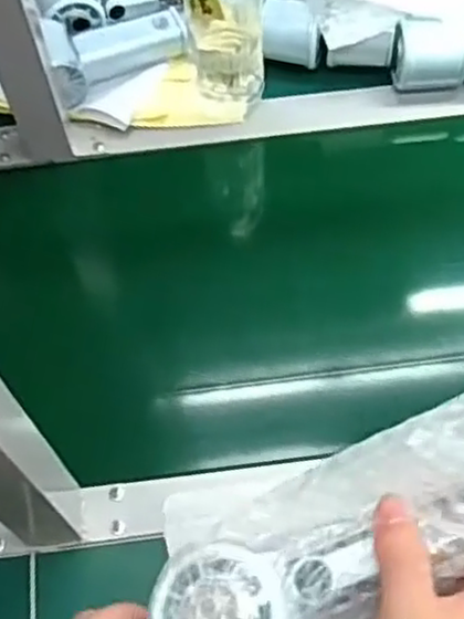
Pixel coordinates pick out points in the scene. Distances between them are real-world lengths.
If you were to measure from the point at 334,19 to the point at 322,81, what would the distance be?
6.9 cm

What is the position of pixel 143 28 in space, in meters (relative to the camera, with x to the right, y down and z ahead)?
(-0.079, -0.249, 0.722)

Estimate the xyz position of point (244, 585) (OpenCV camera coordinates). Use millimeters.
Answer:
(5, 110, 304)

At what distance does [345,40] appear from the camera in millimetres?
690

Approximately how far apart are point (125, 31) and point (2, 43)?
0.155 metres

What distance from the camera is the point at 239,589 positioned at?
0.997 feet

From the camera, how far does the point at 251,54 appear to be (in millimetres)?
675

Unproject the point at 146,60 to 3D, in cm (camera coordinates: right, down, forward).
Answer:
(-7.6, -22.2, 72.3)

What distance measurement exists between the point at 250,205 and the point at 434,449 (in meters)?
0.586

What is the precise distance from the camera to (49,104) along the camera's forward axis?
0.656m

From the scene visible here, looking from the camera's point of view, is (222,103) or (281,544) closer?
(281,544)

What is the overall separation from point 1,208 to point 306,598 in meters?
0.612

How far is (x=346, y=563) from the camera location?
0.304m

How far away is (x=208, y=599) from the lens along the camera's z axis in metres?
0.305

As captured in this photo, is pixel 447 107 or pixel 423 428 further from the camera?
pixel 447 107

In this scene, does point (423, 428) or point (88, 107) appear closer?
point (423, 428)

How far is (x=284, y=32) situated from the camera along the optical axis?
71.6cm

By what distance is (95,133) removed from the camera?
71.1cm

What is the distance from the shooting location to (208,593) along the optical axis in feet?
1.004

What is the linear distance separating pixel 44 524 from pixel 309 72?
0.471 m

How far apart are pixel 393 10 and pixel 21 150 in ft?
1.124
